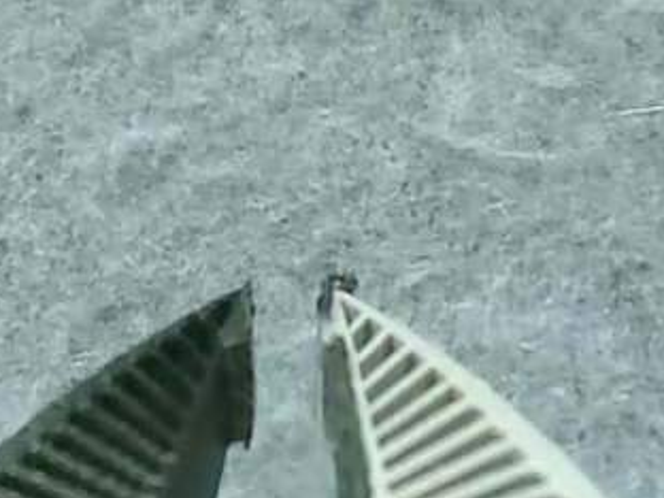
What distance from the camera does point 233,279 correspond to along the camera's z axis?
0.196m

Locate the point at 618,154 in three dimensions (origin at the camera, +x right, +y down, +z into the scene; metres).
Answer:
(0.055, -0.018, 0.186)

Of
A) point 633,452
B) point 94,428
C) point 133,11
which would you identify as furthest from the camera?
point 133,11

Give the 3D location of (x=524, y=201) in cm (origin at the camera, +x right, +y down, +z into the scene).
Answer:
(3.7, -0.9, 18.8)

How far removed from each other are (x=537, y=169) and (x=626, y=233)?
0.80 inches

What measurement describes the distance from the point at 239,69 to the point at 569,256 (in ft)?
0.252

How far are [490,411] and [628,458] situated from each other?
0.086 m

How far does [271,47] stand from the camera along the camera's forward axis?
19.9 cm

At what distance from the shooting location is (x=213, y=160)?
7.82 inches

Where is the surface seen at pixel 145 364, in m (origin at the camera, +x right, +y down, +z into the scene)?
(-0.022, 0.014, 0.115)

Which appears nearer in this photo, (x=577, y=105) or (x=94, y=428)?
(x=94, y=428)

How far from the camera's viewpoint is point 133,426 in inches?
4.09

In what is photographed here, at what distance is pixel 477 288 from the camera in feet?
0.617

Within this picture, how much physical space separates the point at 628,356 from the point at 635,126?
0.142 feet

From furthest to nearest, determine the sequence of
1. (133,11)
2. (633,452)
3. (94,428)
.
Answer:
(133,11) > (633,452) > (94,428)

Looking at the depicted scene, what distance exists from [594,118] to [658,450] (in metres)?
0.062

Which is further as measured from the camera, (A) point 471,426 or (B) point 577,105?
(B) point 577,105

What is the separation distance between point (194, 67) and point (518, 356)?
8.9 cm

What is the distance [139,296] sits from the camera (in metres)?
0.199

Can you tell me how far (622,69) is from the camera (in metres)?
0.187

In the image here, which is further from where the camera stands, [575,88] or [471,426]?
[575,88]

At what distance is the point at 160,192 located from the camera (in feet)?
0.655

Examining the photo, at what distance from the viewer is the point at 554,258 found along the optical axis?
0.186 m
